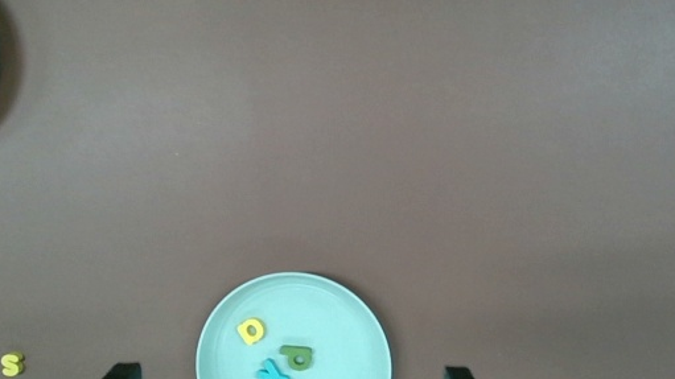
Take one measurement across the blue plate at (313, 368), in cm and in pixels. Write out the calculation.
Actual size ≈ 19.7 cm
Edge pixels: (197, 368), (390, 368)
Size in the image = 390 - 197 = 193 px
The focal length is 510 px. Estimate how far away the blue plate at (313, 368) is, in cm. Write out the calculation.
Depth = focal length · actual size / size in the image = 510 · 19.7 / 193 = 52.1 cm
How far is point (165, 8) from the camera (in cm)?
52.7
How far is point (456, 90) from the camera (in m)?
0.508
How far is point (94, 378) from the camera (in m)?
0.558
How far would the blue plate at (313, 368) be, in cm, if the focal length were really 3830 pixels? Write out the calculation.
Depth = focal length · actual size / size in the image = 3830 · 19.7 / 193 = 390.9 cm
